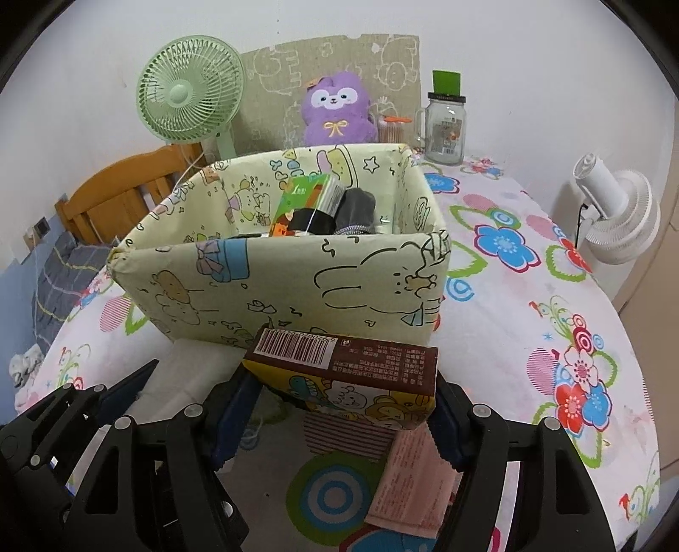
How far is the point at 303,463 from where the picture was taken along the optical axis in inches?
4.87

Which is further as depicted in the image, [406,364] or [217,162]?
[217,162]

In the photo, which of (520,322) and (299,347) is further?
(520,322)

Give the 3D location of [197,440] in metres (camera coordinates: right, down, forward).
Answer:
(-0.042, 0.045, 0.061)

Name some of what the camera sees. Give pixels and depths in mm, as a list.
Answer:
- box (297, 276): 108 mm
- tissue pack (352, 382): 83 mm
- jar (445, 127): 370 mm
- desk (530, 339): 158 mm
- tablecloth (509, 339): 162 mm

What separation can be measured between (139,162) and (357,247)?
0.831 metres

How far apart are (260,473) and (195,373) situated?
0.069m

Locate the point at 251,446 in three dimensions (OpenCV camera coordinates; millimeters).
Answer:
(-52, 93, 131)

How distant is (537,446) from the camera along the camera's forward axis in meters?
0.053

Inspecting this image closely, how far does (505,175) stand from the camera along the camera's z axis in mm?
391

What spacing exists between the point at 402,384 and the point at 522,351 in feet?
0.447

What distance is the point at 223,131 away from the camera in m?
0.420

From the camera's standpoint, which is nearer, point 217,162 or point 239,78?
point 217,162

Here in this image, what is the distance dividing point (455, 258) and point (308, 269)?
17.7 cm

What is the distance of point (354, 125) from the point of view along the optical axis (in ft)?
1.341

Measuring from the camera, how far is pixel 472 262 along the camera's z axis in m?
0.224

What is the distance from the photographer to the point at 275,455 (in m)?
0.127

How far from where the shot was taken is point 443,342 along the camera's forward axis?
170 millimetres
